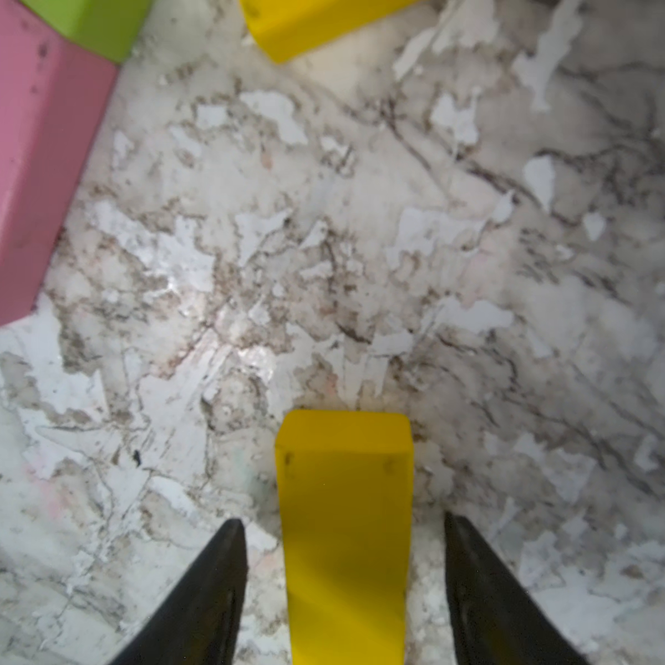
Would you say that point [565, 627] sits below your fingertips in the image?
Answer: Yep
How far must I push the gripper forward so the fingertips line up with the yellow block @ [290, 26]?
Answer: 0.4 in
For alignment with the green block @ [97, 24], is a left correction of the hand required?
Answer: Yep
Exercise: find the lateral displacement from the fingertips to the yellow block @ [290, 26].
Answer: Left 0.3 in
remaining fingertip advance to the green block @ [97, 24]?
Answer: 0.6 in
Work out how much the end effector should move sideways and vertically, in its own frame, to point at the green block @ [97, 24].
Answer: Left 1.6 in, then up 4.1 in
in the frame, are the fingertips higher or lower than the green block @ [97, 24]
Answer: Lower
